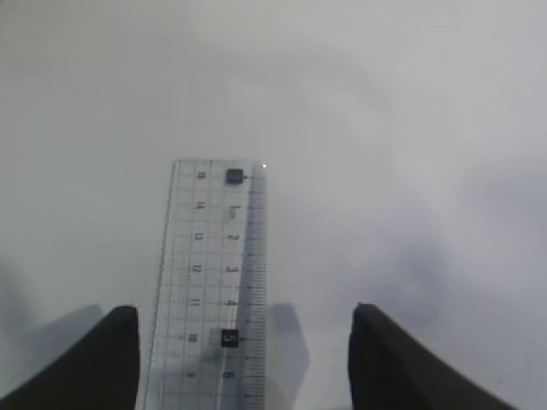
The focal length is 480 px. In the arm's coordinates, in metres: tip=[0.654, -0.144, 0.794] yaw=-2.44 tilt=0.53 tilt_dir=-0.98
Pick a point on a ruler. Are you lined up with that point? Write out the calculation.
Ruler: pixel (202, 387)
Where the gripper would land: (239, 331)
Error right in the picture ≈ -0.010 m
Error up in the picture ≈ -0.015 m
Picture right, in the arm's axes = (cos(yaw), sin(yaw)) = (cos(-2.44), sin(-2.44)) = (-0.764, -0.645)
Picture up, in the arm's axes = (-sin(yaw), cos(yaw)) = (0.645, -0.764)
Move = error right × picture right + error up × picture up = -0.010 × (-0.764, -0.645) + (-0.015) × (0.645, -0.764) = (-0.002, 0.018) m
Goal = tip + move = (0.654, -0.144) + (-0.002, 0.018) = (0.652, -0.126) m
Length of the move = √((-0.002)² + 0.018²) = 0.018 m
Lined up (within 0.02 m)? 0.018 < 0.02, so yes
